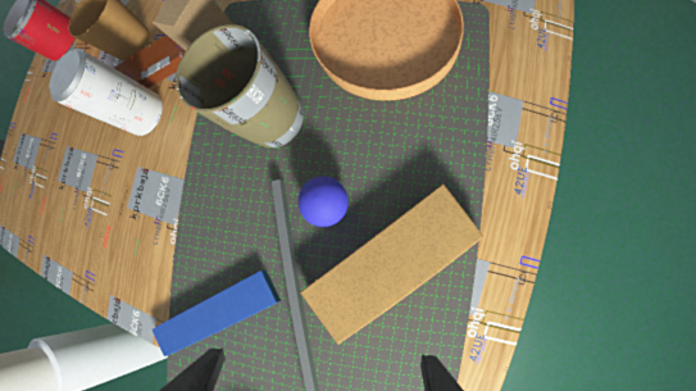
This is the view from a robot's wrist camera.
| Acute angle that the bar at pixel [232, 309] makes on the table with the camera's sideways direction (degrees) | 27 degrees |
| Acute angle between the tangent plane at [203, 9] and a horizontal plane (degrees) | 90 degrees |
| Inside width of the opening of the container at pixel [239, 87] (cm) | 7 centimetres |
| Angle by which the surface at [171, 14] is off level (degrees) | 0 degrees |
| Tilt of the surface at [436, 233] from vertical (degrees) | 90 degrees |
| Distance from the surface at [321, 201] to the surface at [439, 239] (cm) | 10 centimetres |
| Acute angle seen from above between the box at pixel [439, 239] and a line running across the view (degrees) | 37 degrees |
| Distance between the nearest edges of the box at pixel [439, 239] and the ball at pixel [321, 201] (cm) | 3 centimetres |
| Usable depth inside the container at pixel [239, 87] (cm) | 12 centimetres |
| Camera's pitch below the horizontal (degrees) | 77 degrees |
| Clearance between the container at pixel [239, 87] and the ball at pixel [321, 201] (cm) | 5 centimetres |
